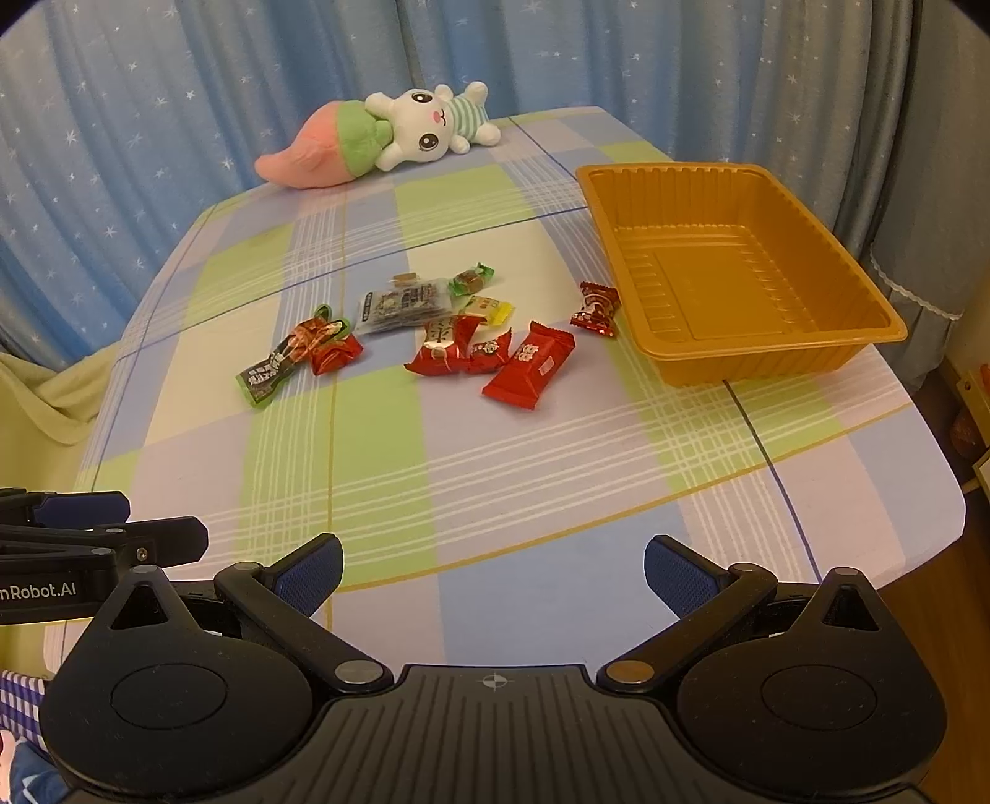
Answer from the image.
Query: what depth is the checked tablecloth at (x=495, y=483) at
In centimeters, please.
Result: I'd say 29.2 centimeters.
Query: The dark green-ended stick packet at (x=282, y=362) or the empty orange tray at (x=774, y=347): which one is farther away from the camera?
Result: Farther: the dark green-ended stick packet
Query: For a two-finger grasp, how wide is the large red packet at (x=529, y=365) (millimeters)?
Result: I'd say 32 millimeters.
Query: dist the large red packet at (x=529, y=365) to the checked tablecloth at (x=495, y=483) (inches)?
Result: About 3.2 inches.
